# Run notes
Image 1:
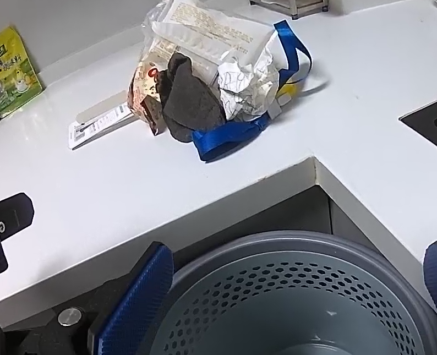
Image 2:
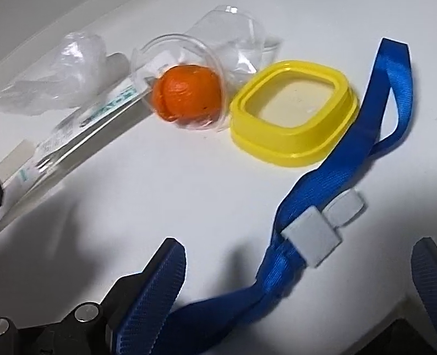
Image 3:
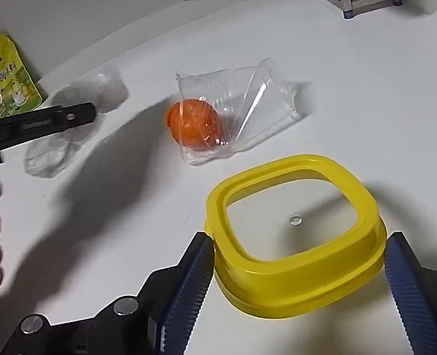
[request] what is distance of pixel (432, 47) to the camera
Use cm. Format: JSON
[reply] {"estimate_cm": 25.4}
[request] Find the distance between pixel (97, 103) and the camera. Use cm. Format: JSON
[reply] {"estimate_cm": 27.3}
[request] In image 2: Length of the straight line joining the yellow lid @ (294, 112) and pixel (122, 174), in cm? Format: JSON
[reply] {"estimate_cm": 11.8}
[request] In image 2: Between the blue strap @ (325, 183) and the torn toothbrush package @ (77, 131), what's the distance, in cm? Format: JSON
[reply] {"estimate_cm": 18.3}
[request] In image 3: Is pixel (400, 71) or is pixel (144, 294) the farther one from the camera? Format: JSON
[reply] {"estimate": "pixel (400, 71)"}
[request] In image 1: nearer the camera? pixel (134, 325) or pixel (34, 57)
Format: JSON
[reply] {"estimate": "pixel (134, 325)"}
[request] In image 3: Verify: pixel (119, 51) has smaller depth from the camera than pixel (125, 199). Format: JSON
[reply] {"estimate": false}
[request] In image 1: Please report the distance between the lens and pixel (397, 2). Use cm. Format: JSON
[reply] {"estimate_cm": 55.9}
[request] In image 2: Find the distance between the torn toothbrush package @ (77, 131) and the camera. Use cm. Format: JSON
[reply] {"estimate_cm": 23.6}
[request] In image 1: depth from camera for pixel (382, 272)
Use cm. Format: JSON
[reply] {"estimate_cm": 25.0}
